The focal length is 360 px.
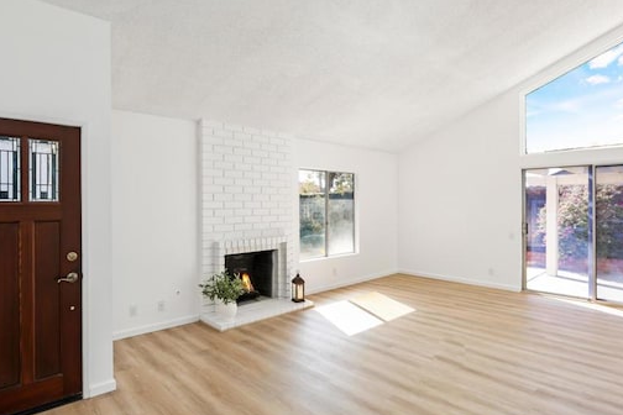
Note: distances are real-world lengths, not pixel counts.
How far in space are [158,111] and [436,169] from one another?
5.20 metres

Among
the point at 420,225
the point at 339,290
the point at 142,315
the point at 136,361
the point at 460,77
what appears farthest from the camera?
the point at 420,225

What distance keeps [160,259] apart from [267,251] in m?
1.64

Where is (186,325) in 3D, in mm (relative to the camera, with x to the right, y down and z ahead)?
(-1500, 1401, 4258)

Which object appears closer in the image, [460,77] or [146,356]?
[146,356]

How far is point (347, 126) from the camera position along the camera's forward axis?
18.7 ft

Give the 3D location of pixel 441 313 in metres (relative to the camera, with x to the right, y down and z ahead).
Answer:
(1.70, 1.39, 4.91)

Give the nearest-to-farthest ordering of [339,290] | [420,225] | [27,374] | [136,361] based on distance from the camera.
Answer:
[27,374] < [136,361] < [339,290] < [420,225]

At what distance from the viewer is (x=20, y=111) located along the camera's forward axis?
93.0 inches

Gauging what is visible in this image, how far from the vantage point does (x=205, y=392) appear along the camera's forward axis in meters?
2.77

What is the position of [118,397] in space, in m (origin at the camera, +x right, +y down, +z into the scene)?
(-1.46, 1.43, 2.68)

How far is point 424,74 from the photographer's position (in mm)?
4806

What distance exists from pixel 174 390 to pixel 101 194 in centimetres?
163

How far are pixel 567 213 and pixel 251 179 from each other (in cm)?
480

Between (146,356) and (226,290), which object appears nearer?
(146,356)

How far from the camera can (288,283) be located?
5.33 meters

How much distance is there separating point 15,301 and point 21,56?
66.7 inches

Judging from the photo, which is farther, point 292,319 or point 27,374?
point 292,319

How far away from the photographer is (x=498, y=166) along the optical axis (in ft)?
20.9

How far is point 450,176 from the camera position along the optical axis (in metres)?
6.95

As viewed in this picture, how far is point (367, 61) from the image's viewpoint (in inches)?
164

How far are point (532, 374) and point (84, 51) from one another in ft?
14.6

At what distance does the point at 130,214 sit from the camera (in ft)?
12.7
